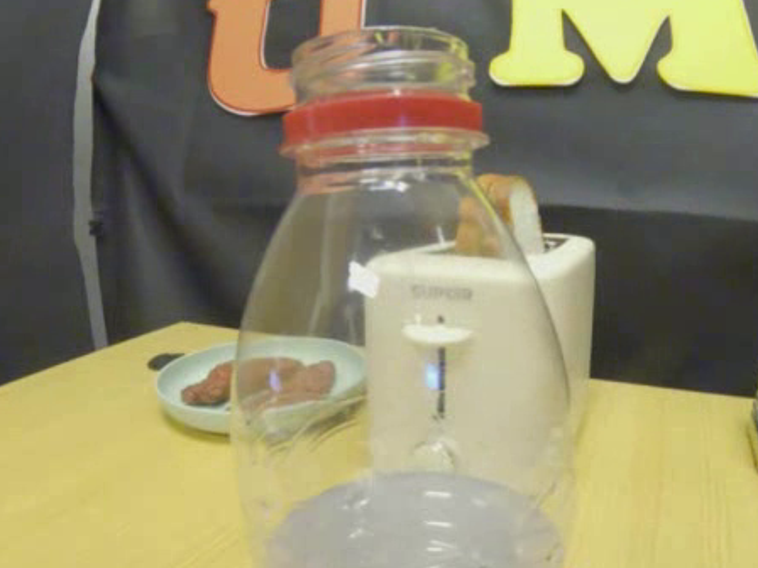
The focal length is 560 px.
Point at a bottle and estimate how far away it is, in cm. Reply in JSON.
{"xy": [396, 411], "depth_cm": 8.7}
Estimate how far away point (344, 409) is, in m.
0.088
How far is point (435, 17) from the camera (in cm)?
57.9
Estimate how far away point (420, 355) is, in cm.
8.6
